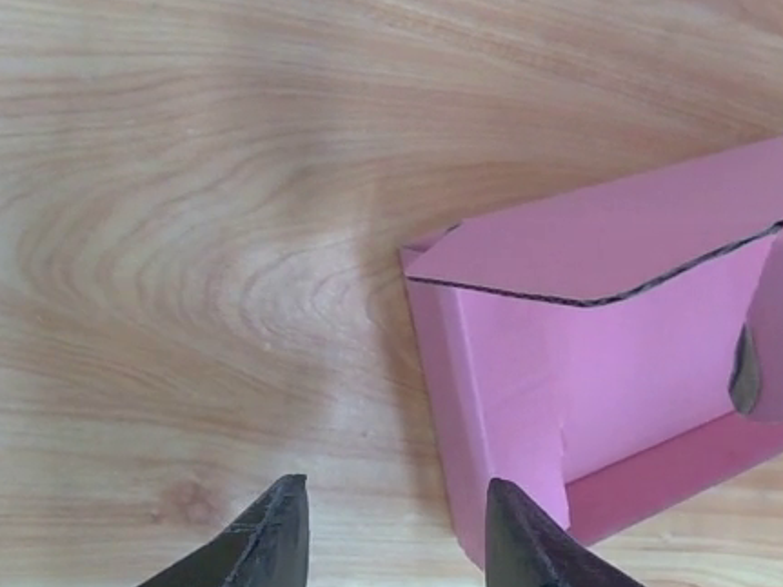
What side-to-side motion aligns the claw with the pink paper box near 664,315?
2.9 inches right

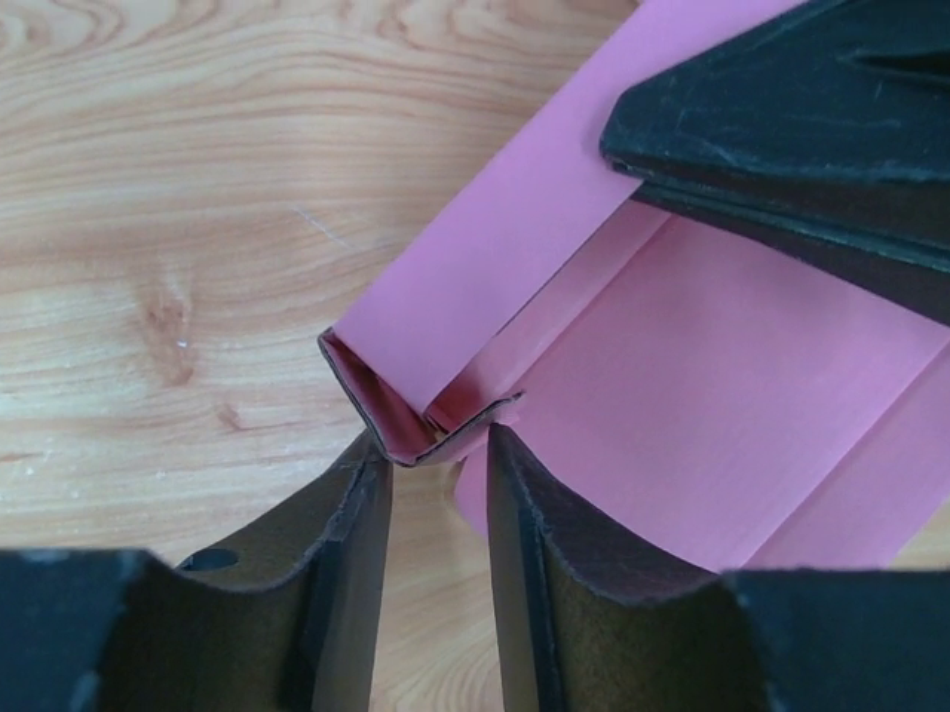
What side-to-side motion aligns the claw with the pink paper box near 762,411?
3.6 inches right

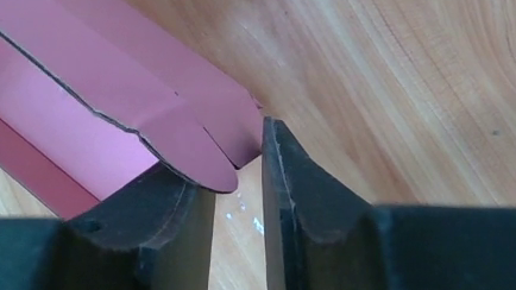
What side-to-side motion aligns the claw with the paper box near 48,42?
1.5 inches left

